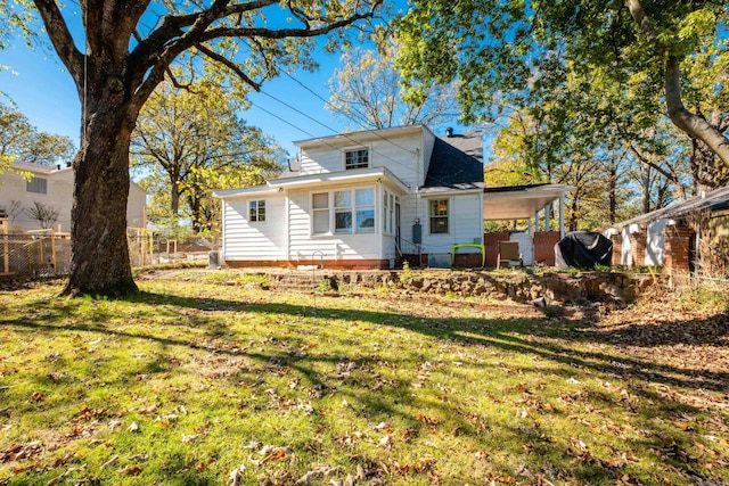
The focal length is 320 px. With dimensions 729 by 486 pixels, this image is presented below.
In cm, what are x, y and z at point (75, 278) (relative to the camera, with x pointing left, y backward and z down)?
(540, -598, 66)

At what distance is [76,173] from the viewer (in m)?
6.02

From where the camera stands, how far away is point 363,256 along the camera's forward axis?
1105cm

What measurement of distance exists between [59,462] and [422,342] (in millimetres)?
3963

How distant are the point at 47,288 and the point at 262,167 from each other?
22.0 meters

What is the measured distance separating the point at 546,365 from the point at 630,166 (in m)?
26.4

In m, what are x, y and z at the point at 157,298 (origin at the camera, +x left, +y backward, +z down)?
(4.21, -6.50, 1.14)

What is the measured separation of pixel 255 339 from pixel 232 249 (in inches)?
392

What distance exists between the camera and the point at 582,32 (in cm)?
740

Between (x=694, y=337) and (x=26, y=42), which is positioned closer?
(x=694, y=337)

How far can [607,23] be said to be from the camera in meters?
7.59

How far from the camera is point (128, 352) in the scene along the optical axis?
3838 millimetres

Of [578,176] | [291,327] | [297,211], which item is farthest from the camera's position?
[578,176]

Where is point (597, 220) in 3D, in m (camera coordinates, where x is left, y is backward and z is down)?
(-20.72, -28.41, -2.03)

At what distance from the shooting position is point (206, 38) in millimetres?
7297

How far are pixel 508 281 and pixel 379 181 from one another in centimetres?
495

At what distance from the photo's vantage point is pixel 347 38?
991cm

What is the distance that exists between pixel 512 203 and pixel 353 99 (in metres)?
13.8

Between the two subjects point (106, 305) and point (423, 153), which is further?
point (423, 153)

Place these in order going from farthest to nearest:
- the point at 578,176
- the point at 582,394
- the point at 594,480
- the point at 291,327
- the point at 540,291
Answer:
1. the point at 578,176
2. the point at 540,291
3. the point at 291,327
4. the point at 582,394
5. the point at 594,480

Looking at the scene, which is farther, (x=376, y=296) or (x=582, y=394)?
(x=376, y=296)

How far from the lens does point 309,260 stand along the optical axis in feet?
39.1

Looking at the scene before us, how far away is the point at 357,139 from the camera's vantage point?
13.7 meters
